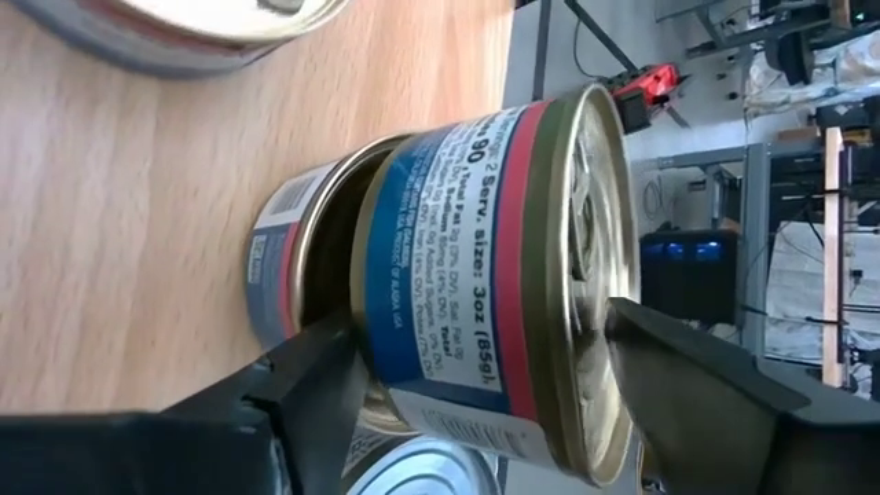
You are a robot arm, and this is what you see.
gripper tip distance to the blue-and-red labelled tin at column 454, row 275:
27 millimetres
